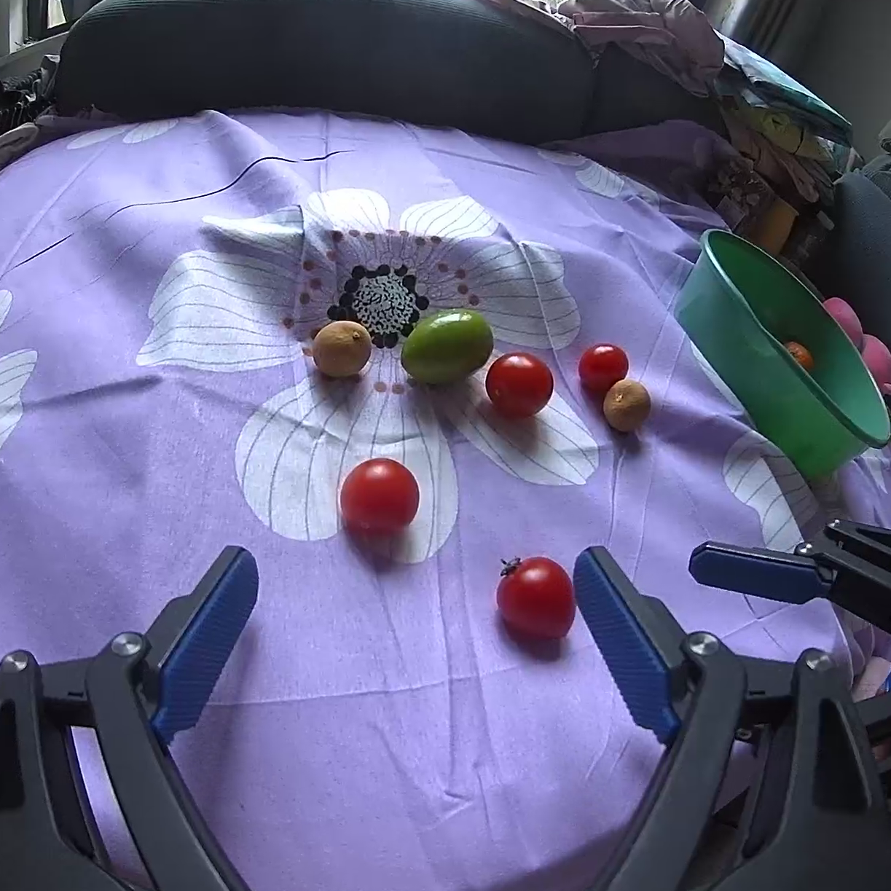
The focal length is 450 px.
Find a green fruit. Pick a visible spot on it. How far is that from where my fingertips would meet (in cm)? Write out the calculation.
Where the fingertips would meet: pixel (421, 548), depth ≈ 13.1 cm
Green fruit: pixel (446, 344), depth ≈ 19.5 cm
Ahead = object depth − fingertip depth = 19.5 − 13.1 = 6.4 cm
Right of the fingertips ≈ 1.1 cm
Down from the fingertips ≈ -7.3 cm
Distance = √(ahead² + right² + down²) = √(6.4² + 1.1² + (-7.3)²) = 9.8 cm
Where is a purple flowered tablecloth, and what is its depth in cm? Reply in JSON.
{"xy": [55, 465], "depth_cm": 12.7}
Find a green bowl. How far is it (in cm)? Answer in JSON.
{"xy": [784, 363], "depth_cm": 17.7}
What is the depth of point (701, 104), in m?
0.476
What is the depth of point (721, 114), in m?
0.492
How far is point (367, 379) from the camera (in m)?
0.206
